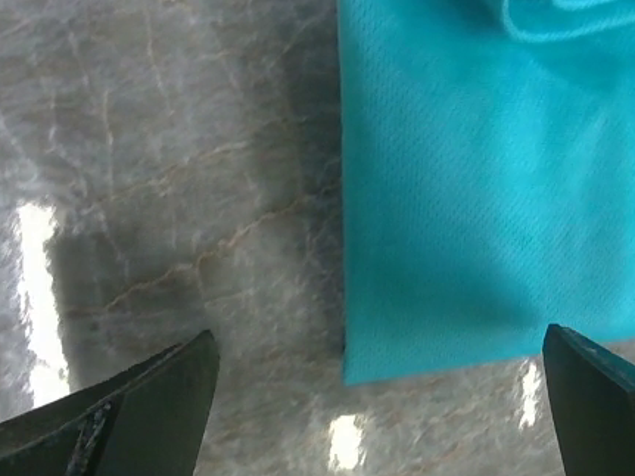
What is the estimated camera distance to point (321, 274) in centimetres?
16.1

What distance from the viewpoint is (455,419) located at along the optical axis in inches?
6.81

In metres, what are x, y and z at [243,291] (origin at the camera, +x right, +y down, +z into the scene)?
(-0.019, 0.014, 0.157)

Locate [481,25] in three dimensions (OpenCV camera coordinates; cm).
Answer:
(3.9, -5.1, 13.8)

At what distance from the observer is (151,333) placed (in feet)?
0.50

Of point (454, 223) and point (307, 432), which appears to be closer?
point (454, 223)

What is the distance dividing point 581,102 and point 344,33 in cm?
6.5

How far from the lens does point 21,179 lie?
0.475ft

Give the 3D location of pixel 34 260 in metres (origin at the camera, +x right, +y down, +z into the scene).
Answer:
(-0.068, 0.006, 0.146)

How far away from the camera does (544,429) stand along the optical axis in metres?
0.18

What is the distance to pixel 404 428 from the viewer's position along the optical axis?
0.556 ft

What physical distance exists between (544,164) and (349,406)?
8.6cm

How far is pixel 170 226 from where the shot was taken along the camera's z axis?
152mm

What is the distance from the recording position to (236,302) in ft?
0.51

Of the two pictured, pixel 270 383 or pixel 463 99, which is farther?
pixel 270 383

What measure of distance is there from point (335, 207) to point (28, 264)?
0.08 meters

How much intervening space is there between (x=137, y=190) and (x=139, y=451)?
6.8cm

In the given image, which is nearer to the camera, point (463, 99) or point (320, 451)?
point (463, 99)

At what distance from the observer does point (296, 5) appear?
15.5 centimetres
